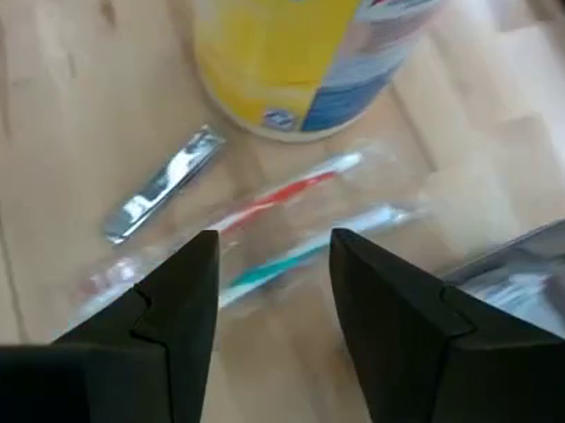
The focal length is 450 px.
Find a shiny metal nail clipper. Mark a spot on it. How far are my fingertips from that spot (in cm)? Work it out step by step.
Where the fingertips would meet: pixel (285, 256), depth ≈ 10.9 cm
Shiny metal nail clipper: pixel (190, 159), depth ≈ 24.1 cm
Ahead = object depth − fingertip depth = 24.1 − 10.9 = 13.2 cm
Right of the fingertips ≈ -3.8 cm
Down from the fingertips ≈ -3.0 cm
Straight-line distance = √(ahead² + right² + down²) = √(13.2² + (-3.8)² + (-3.0)²) = 14.1 cm
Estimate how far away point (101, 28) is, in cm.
26.2
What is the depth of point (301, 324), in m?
0.223
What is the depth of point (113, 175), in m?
0.238
